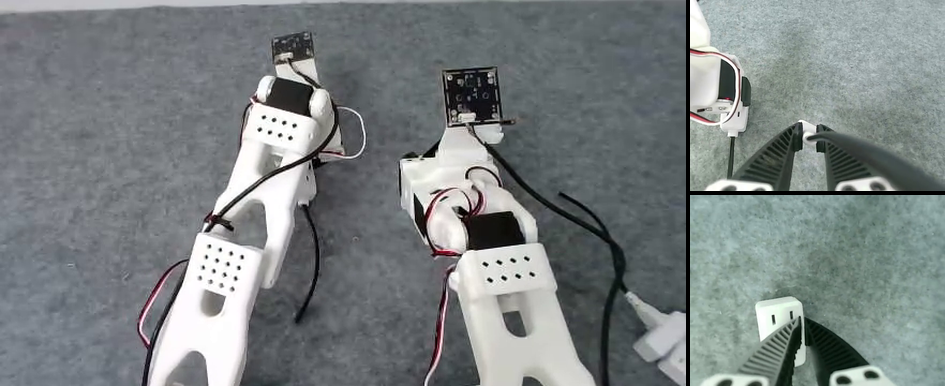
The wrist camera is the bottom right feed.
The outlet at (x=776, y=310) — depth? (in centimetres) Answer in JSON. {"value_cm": 11.5}
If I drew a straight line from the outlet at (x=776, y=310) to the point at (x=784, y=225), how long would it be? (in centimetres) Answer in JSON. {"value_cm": 5.7}
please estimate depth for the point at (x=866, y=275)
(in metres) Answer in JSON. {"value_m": 0.137}
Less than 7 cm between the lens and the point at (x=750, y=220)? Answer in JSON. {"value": false}
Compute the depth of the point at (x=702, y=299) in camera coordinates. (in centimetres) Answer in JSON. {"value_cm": 12.6}
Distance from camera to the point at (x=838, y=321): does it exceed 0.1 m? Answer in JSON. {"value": true}
